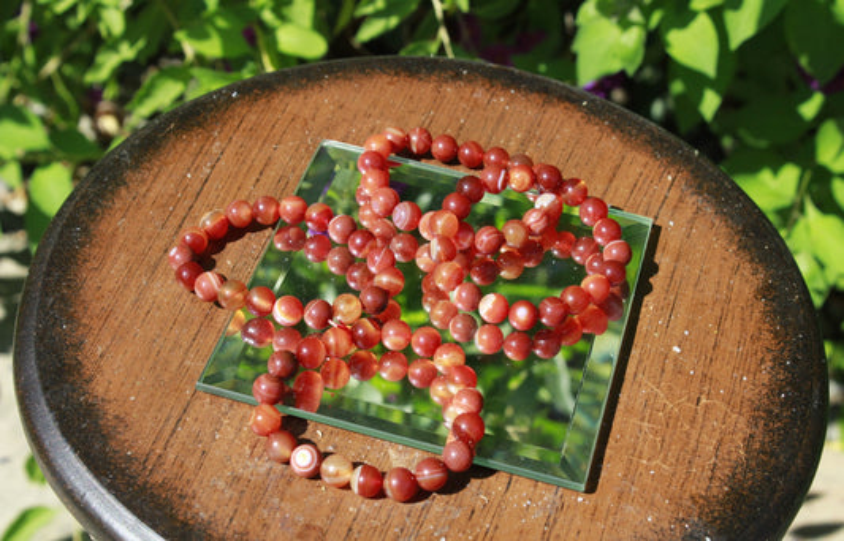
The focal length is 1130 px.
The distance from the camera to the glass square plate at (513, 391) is 36.4 cm.
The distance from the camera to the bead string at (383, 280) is 37.9 cm.
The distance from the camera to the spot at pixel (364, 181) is 40.4 cm.
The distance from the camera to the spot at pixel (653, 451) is 34.5 cm.
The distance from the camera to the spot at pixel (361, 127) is 42.3 cm.
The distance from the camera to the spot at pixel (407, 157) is 41.8 cm.
